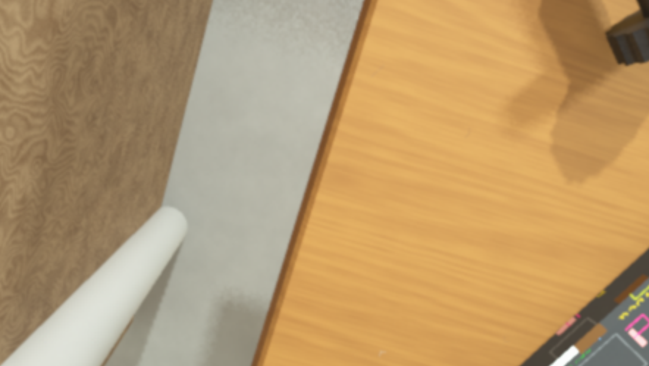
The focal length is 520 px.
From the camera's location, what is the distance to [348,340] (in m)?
0.209

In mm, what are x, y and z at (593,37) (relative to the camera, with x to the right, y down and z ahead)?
(96, -52, 197)

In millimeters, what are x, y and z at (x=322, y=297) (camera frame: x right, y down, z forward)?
(-1, 46, 205)

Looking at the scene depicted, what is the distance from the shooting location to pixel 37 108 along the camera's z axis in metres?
0.398

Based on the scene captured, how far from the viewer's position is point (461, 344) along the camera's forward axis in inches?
8.42

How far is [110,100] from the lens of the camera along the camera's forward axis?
57.6cm

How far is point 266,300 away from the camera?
1.181m

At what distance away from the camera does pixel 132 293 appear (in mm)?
713

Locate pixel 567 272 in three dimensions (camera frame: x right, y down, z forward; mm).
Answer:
(95, 36, 212)

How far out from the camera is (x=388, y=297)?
0.208 meters

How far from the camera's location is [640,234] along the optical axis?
21.2 cm

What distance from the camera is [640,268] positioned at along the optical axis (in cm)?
20.8

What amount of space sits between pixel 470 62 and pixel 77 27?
0.367m
